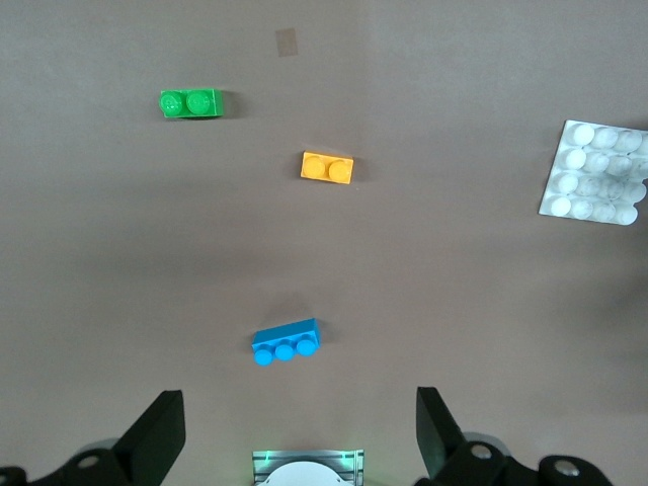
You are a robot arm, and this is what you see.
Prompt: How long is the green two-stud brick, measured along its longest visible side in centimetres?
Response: about 7.1cm

